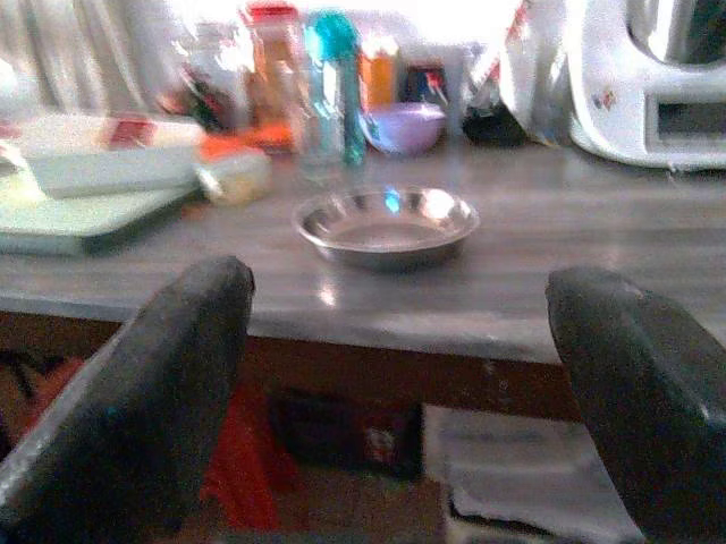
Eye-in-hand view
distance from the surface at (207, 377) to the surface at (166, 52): 108.7 centimetres
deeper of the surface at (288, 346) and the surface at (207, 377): the surface at (288, 346)
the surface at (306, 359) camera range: 31.9 centimetres
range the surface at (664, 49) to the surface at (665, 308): 67.8 centimetres
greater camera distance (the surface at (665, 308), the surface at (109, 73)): the surface at (109, 73)
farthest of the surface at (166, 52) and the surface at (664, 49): the surface at (166, 52)
